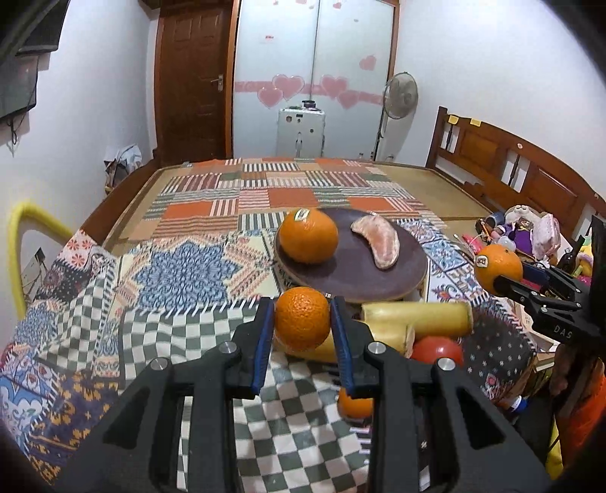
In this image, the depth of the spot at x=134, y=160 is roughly 135.0 centimeters.
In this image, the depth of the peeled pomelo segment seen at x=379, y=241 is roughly 29.7 centimeters.
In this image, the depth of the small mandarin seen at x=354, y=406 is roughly 13.2 centimeters.
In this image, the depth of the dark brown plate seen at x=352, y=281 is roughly 25.6 centimeters.
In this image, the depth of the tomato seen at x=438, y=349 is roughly 14.4 centimeters.
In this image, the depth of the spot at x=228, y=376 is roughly 6.6 centimeters.
